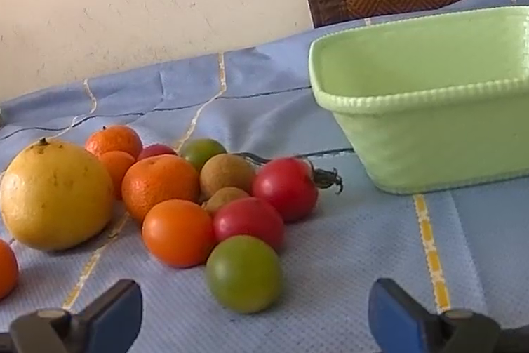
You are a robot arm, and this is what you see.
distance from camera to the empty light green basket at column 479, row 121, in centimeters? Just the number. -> 20.6
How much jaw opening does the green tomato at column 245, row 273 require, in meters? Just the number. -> 0.028
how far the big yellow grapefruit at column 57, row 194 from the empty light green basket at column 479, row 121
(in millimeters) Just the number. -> 200
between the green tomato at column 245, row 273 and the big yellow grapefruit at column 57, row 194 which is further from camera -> big yellow grapefruit
